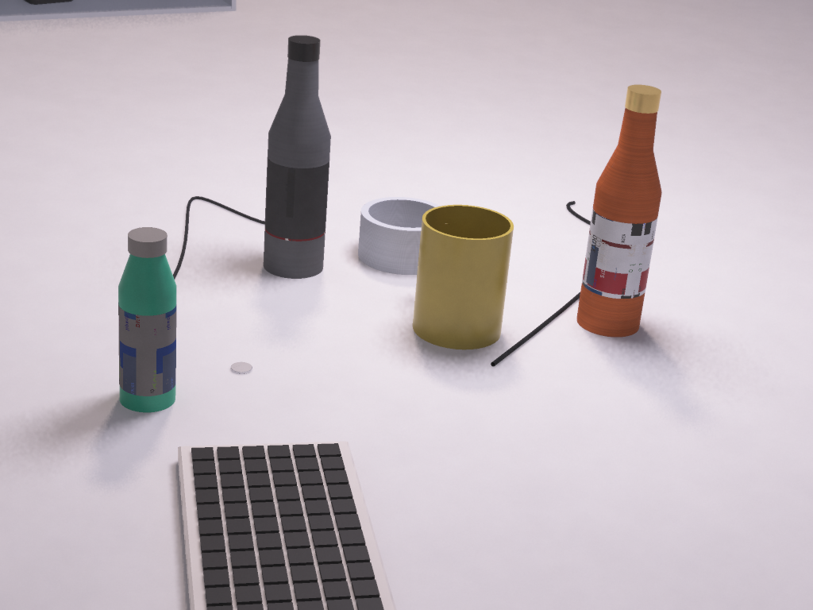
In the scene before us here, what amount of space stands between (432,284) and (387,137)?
0.570 metres

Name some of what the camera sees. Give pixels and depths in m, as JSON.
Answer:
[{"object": "mug", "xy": [462, 276], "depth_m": 1.235}, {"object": "bottle", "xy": [298, 170], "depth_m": 1.327}]

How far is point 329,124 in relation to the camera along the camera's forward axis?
1.814 metres

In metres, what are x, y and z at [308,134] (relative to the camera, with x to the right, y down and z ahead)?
(-0.092, -0.160, 1.317)

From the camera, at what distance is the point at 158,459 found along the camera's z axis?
3.483 ft

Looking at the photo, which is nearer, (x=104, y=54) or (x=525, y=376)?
(x=525, y=376)

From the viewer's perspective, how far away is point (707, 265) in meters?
1.488

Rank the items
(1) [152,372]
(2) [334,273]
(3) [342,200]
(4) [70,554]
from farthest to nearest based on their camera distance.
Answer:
(3) [342,200] → (2) [334,273] → (1) [152,372] → (4) [70,554]

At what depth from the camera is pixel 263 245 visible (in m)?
1.444

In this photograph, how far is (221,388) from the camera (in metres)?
1.167

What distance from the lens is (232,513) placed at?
0.975m

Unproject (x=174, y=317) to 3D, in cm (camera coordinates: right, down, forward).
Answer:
(-18.3, 1.0, 110.4)

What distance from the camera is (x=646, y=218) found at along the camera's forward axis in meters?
1.267

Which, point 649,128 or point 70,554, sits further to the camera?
point 649,128

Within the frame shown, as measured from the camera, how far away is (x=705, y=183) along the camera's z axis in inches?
67.89

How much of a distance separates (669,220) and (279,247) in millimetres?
487

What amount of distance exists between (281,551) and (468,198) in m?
0.748

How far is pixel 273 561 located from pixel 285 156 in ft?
1.645
